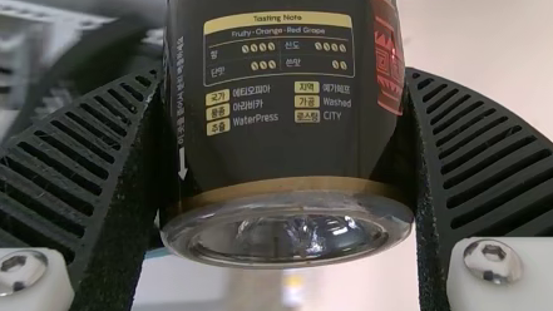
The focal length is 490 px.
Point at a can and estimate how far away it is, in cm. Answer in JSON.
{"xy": [286, 58], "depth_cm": 9.8}
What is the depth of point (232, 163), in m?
0.092
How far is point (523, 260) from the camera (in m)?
0.063
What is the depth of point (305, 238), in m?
0.114
